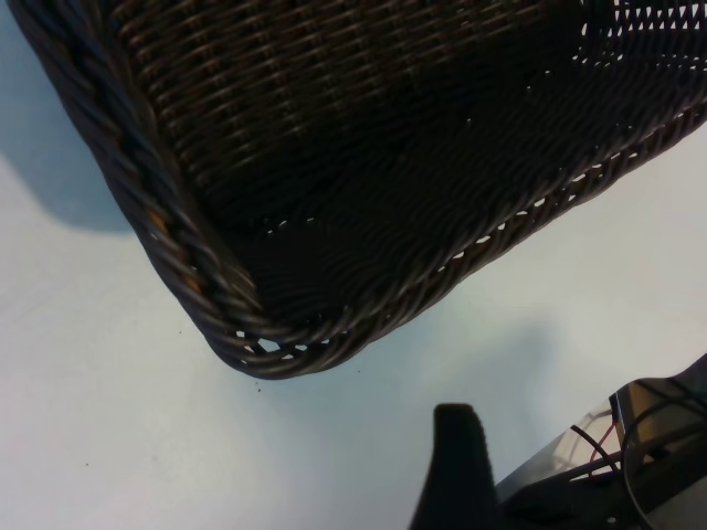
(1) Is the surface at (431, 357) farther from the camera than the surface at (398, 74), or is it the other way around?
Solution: The surface at (431, 357)
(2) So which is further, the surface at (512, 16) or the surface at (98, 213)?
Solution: The surface at (512, 16)
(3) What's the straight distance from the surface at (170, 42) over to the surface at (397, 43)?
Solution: ~8.5 cm
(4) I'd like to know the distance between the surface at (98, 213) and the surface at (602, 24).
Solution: ~22.0 cm
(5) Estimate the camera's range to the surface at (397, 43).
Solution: ~22.1 cm
